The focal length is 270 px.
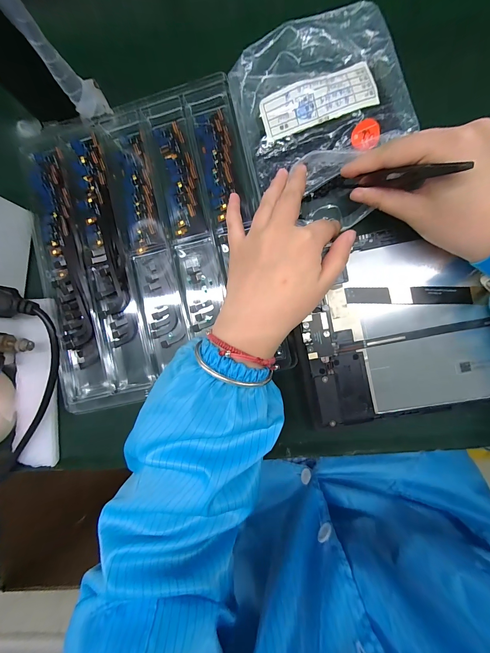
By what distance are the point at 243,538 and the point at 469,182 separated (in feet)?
1.45

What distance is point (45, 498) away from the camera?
0.54 m

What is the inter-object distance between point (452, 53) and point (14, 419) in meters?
1.03

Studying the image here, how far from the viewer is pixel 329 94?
0.23m

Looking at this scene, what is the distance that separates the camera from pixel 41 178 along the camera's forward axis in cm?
26.5

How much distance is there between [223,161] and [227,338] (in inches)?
7.06

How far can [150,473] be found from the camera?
0.21m

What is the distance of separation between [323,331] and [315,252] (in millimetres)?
65

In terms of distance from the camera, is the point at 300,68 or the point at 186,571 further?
the point at 300,68

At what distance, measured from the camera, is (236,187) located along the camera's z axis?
0.25 meters

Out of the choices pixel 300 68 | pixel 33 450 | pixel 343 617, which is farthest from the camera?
pixel 33 450

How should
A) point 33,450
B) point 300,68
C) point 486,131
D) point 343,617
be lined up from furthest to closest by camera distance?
point 33,450 → point 300,68 → point 343,617 → point 486,131

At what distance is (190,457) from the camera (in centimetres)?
18.5

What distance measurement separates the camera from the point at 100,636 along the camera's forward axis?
17.1cm

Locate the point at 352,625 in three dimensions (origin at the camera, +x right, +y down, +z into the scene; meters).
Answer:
(0.074, 0.207, 0.186)

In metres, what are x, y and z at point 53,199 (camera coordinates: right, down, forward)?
(-0.187, -0.124, 0.262)

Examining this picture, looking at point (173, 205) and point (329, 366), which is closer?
point (329, 366)

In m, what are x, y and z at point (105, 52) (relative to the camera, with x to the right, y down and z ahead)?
(-0.148, -0.292, 0.286)

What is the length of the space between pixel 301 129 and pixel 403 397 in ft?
0.80

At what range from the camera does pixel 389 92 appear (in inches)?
9.40

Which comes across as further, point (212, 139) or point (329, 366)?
point (212, 139)

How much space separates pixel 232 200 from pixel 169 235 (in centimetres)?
7.0

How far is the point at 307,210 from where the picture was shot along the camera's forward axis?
0.25 m
